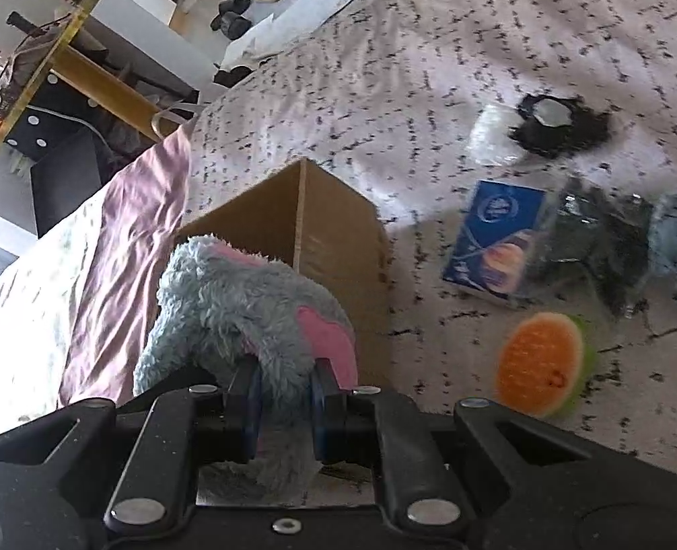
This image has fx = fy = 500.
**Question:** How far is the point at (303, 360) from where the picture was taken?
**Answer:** Approximately 13.7 cm.

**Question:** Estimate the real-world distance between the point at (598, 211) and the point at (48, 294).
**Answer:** Approximately 97.5 cm.

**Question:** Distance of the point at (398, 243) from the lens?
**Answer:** Approximately 38.5 cm.

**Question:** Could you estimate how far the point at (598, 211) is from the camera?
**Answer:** Approximately 24.4 cm.

